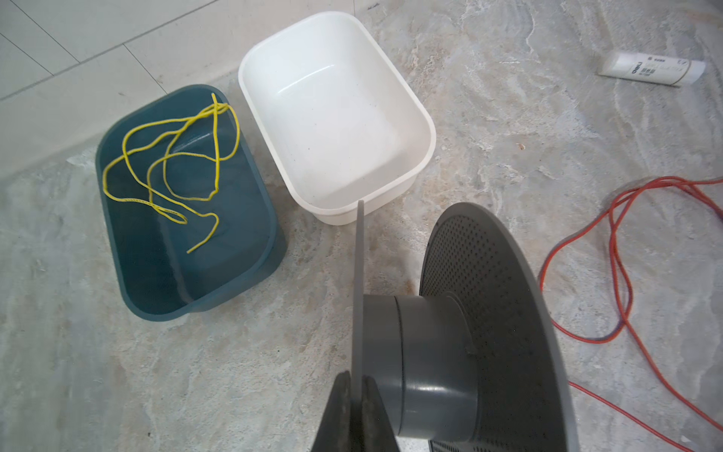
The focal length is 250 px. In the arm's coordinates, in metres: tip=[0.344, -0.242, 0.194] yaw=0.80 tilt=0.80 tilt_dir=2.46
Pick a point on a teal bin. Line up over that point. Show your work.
Teal bin: at (234, 281)
Spot straight below the gripper: (362, 352)
Gap right in the picture: about -0.115 m
Gap up in the picture: about 0.061 m
Picture right, in the arm's axes = (cos(yaw), sin(yaw)) = (cos(0.80), sin(0.80)) = (0.697, 0.717)
Picture up, in the arm's axes = (-sin(yaw), cos(yaw)) = (-0.717, 0.697)
Move = gap right * picture right + gap up * picture up = -0.115 * (0.697, 0.717) + 0.061 * (-0.717, 0.697) = (-0.124, -0.040) m
Target = tip + move = (0.344, -0.242) + (-0.124, -0.040) = (0.220, -0.282) m
Distance to move = sqrt((-0.124)^2 + (-0.040)^2) = 0.130 m
Lined up to begin with (within 0.02 m)? 0.130 >= 0.02, so no
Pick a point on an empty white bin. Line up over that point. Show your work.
Empty white bin: at (426, 129)
Spot straight below the gripper: (362, 352)
Gap right in the picture: about 0.075 m
Gap up in the picture: about 0.204 m
Picture right, in the arm's axes = (cos(yaw), sin(yaw)) = (cos(0.80), sin(0.80)) = (0.697, 0.717)
Picture up, in the arm's axes = (-sin(yaw), cos(yaw)) = (-0.717, 0.697)
Move = gap right * picture right + gap up * picture up = 0.075 * (0.697, 0.717) + 0.204 * (-0.717, 0.697) = (-0.094, 0.196) m
Target = tip + move = (0.344, -0.242) + (-0.094, 0.196) = (0.250, -0.046) m
Distance to move = sqrt((-0.094)^2 + 0.196^2) = 0.217 m
Lined up to begin with (within 0.02 m)? 0.217 >= 0.02, so no
